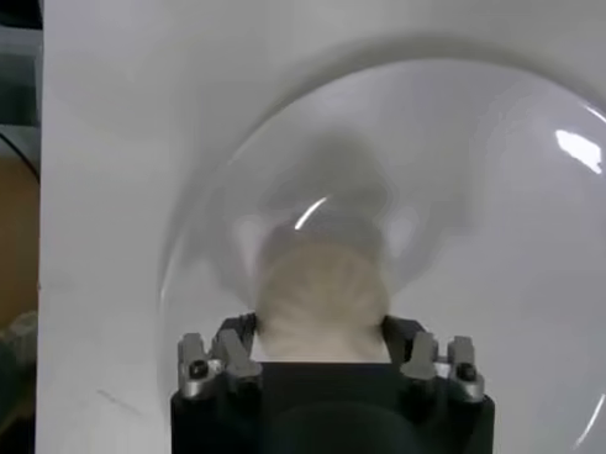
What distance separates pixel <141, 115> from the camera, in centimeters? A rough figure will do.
24 cm
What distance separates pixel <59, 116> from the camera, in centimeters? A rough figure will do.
24 cm
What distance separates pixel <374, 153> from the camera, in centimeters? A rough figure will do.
23 cm
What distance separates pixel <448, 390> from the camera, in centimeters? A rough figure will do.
15 cm
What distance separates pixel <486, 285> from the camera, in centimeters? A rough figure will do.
25 cm
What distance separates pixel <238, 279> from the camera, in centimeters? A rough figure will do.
23 cm
